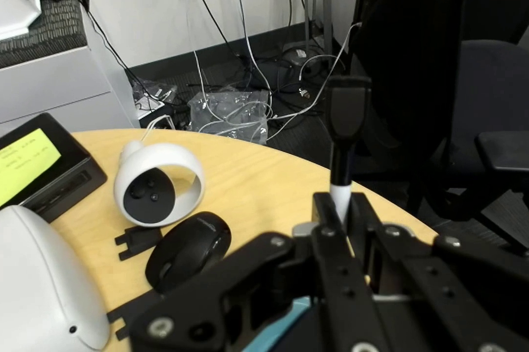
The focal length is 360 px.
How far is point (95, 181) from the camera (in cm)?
42.9
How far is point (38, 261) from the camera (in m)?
0.291
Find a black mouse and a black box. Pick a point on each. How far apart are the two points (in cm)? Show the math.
Black mouse: pixel (188, 249), depth: about 35.3 cm
Black box: pixel (74, 180), depth: about 40.4 cm
Gap across the image: about 15.5 cm
Depth gap = 40.4 - 35.3 = 5.1 cm
Straight-line distance = sqrt(gap across the image^2 + depth gap^2) = sqrt(15.5^2 + 5.1^2) = 16.3 cm
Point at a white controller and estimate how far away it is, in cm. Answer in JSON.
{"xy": [149, 195], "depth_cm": 39.4}
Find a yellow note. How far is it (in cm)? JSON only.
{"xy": [18, 166], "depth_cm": 39.8}
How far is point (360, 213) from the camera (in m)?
0.146
